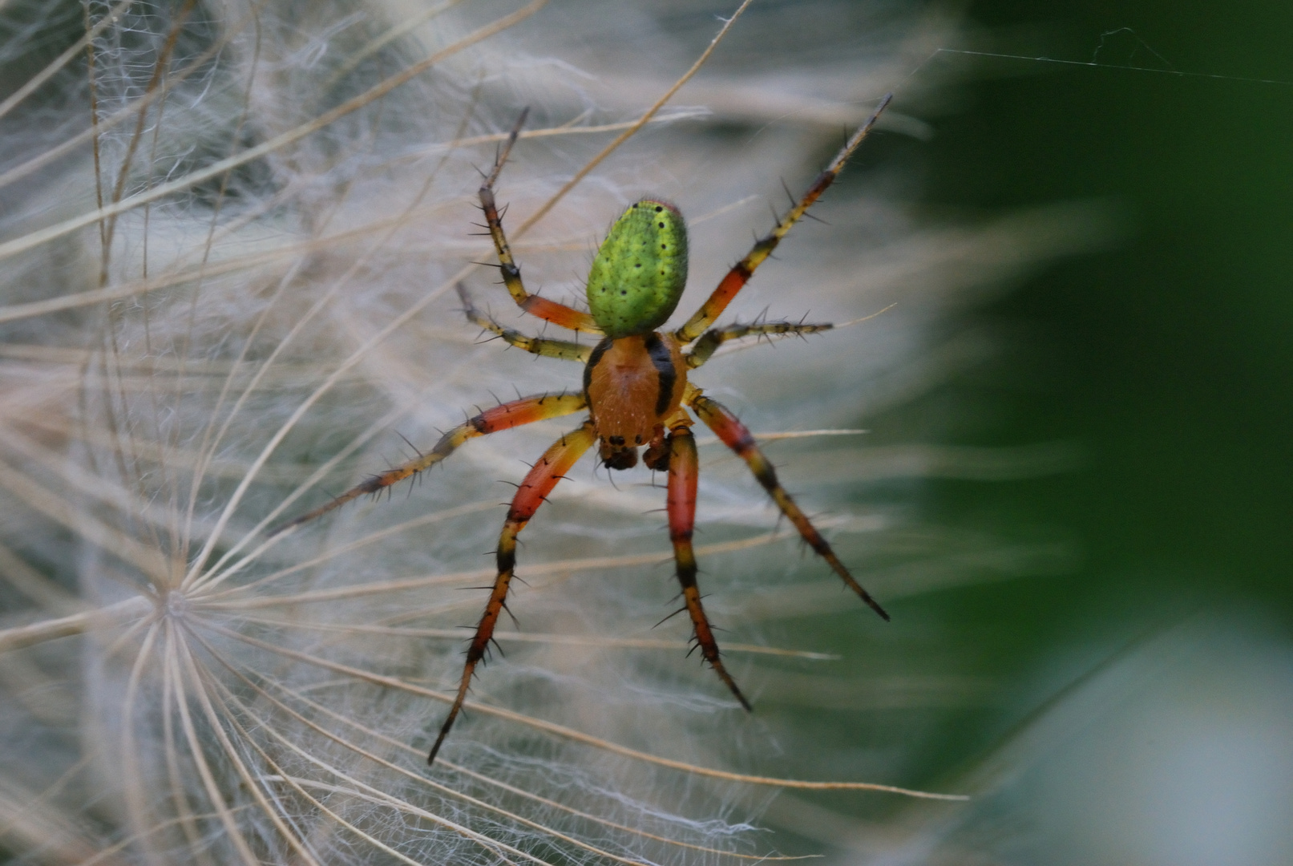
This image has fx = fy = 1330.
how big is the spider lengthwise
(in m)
0.017m
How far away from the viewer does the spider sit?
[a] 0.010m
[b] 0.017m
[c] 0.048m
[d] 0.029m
d
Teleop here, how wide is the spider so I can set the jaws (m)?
0.011m
